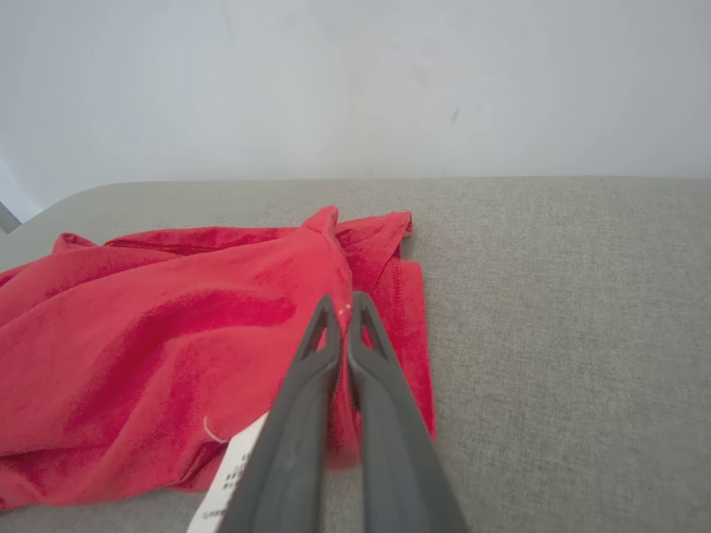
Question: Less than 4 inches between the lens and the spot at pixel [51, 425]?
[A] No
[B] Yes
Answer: A

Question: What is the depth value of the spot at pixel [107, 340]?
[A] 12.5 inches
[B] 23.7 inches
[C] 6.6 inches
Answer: C

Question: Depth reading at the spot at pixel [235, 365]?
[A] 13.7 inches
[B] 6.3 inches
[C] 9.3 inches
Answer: B

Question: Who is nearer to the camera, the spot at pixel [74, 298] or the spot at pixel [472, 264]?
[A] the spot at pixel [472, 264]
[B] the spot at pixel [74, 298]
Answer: B

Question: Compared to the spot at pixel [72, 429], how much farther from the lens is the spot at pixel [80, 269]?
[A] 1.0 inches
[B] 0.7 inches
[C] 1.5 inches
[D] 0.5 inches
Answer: C

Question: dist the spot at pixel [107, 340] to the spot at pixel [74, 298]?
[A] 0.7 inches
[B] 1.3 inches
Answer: B

